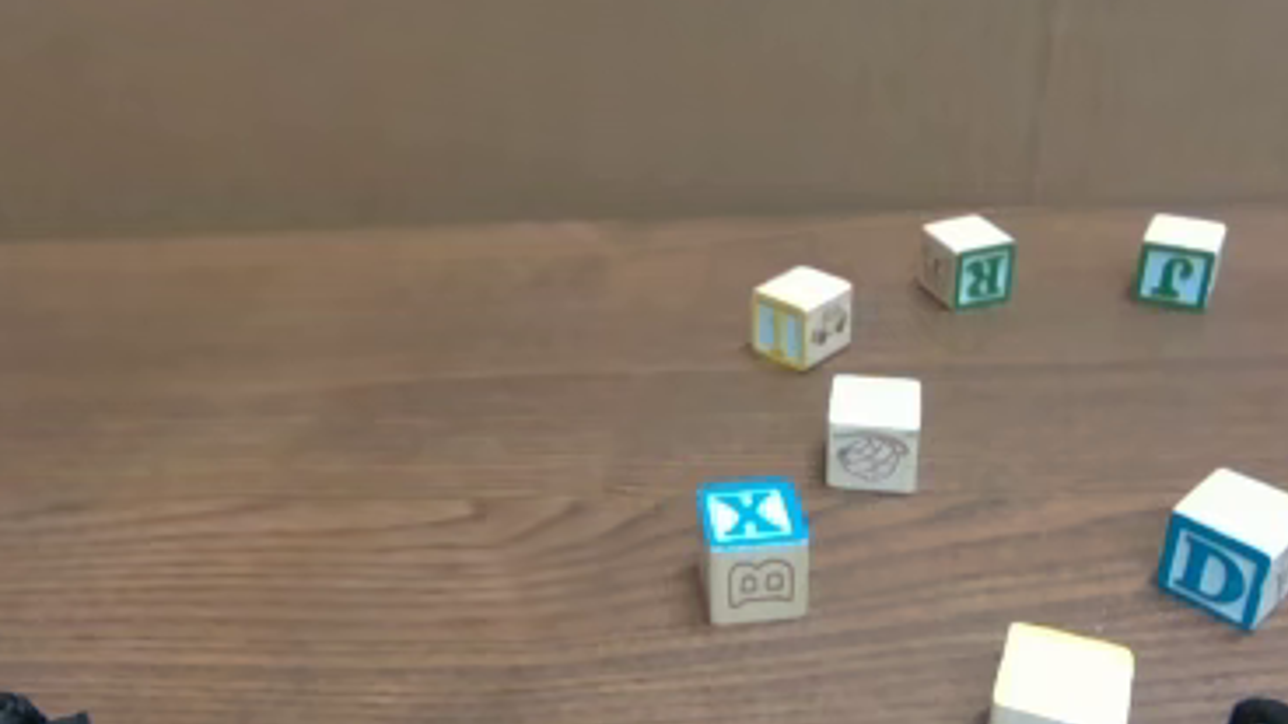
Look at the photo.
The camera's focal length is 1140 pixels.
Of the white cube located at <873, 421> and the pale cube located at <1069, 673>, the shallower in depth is the pale cube.
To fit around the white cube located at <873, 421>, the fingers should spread 0.030 meters.
